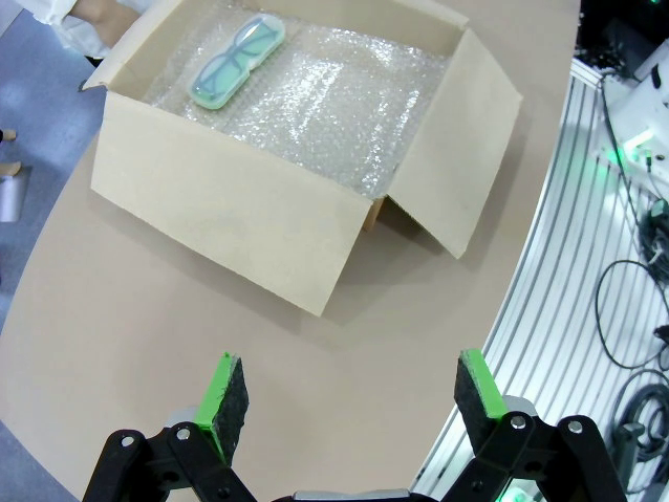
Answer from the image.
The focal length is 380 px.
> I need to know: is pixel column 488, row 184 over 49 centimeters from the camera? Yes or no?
no
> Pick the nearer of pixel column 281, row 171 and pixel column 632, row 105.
pixel column 281, row 171
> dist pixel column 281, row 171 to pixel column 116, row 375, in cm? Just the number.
31.3
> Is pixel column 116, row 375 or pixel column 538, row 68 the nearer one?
pixel column 116, row 375
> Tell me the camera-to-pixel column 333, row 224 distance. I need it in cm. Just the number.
35.4
